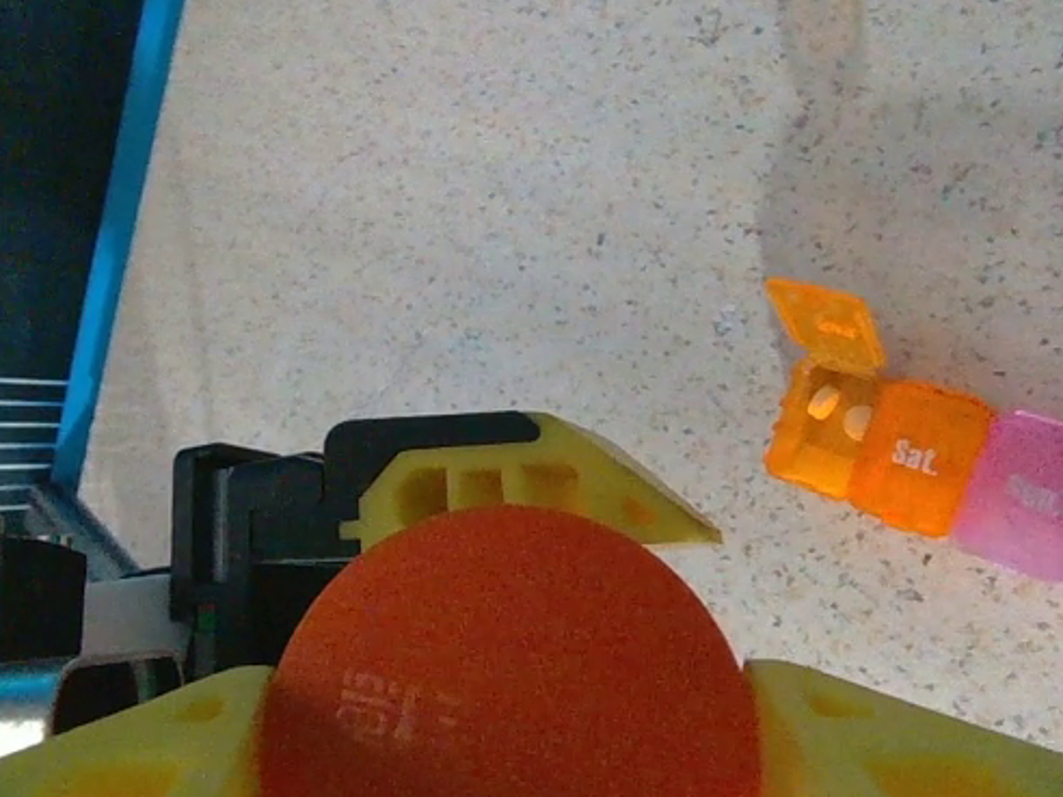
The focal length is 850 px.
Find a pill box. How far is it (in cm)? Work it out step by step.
Pixel: (1042, 474)
Edges: (1007, 564), (1062, 421)
Apparent size = sqrt((1062 - 1007)**2 + (564 - 421)**2) = 153 px
Actual size ~ 3.9 cm
Depth = focal length * actual size / apparent size = 850 * 3.9 / 153 = 21.7 cm
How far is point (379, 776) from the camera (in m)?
0.078
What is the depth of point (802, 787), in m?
0.074
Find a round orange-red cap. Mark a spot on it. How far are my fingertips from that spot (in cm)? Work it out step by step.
Where the fingertips would meet: pixel (517, 711), depth ~ 9.3 cm
Round orange-red cap: pixel (513, 713), depth ~ 7.9 cm
Forward = object depth - fingertip depth = 7.9 - 9.3 = -1.4 cm
Right of the fingertips ~ -0.1 cm
Down from the fingertips ~ -0.5 cm
Total distance = sqrt(forward**2 + right**2 + down**2) = sqrt((-1.4)**2 + (-0.1)**2 + (-0.5)**2) = 1.5 cm
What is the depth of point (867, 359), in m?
0.237
